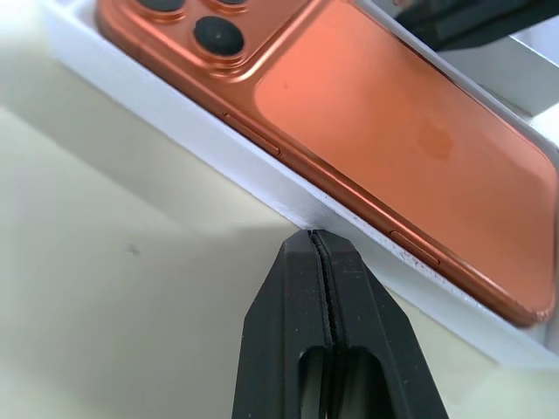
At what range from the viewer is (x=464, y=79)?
0.423 ft

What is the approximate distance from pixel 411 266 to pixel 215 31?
3.02 inches

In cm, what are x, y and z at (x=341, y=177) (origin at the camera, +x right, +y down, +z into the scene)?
(1.5, -0.8, 8.6)

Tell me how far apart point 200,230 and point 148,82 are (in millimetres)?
41

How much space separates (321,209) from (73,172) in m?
0.066

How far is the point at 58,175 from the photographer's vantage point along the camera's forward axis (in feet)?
0.292

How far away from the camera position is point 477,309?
8.9 centimetres

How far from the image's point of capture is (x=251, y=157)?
0.087 m

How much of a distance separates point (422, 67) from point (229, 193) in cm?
8.1

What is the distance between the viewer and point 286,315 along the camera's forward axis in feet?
0.194

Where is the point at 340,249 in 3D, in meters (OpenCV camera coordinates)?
(0.014, 0.009, 0.080)

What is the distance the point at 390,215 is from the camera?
0.286 feet

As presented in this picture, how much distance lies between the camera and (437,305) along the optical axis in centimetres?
9.9

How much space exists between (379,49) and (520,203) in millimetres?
69

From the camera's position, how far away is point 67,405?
0.072m

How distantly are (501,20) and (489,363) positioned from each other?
11.8 cm

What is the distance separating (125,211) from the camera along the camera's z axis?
0.091 metres

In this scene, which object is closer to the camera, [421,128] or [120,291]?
[120,291]

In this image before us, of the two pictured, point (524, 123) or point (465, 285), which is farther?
point (524, 123)

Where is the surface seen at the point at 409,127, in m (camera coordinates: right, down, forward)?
(0.040, -0.026, 0.106)

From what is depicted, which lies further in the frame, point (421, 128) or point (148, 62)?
point (421, 128)
